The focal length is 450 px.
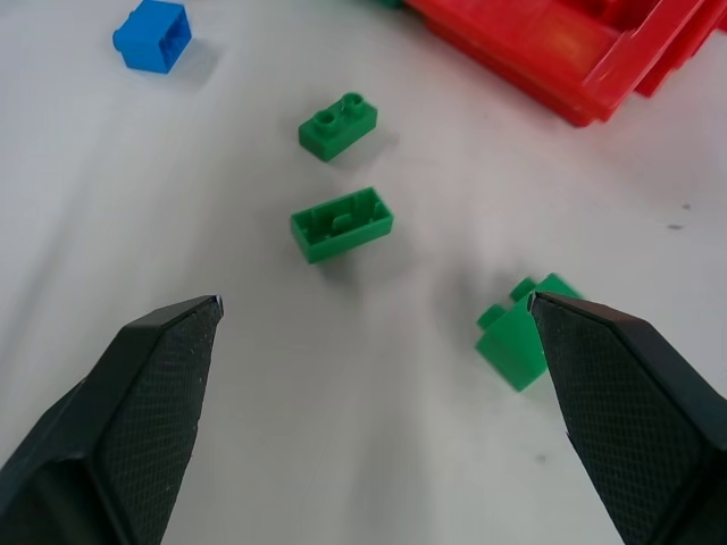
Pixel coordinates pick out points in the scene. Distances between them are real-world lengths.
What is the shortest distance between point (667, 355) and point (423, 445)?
88mm

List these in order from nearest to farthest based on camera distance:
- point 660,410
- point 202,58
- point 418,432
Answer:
point 660,410
point 418,432
point 202,58

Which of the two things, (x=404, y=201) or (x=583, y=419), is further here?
(x=404, y=201)

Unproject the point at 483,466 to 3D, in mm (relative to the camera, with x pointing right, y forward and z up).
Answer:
(38, 136, -59)

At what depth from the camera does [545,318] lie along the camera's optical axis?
96 millimetres

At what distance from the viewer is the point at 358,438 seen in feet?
0.46

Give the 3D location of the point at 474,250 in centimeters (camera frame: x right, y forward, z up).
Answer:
(4.7, 18.0, 0.9)

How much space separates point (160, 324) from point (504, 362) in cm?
10.8

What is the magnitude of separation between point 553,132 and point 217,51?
6.69 inches

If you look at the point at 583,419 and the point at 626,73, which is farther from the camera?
the point at 626,73

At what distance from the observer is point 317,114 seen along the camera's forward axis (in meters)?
0.19

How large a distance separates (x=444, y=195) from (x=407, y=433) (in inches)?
3.97

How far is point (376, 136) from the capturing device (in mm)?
205

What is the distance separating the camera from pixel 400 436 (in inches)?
5.54

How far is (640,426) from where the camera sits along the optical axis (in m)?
0.07

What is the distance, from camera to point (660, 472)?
6.1 cm

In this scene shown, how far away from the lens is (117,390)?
2.43 inches

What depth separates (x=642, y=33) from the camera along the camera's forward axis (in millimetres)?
166

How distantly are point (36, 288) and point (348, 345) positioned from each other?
0.11 meters

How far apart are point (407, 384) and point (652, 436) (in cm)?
9.2

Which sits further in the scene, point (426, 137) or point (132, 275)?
point (426, 137)

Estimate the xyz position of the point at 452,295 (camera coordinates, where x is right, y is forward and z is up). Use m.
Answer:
(0.036, 0.169, -0.009)

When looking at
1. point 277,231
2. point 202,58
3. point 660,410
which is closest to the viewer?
point 660,410
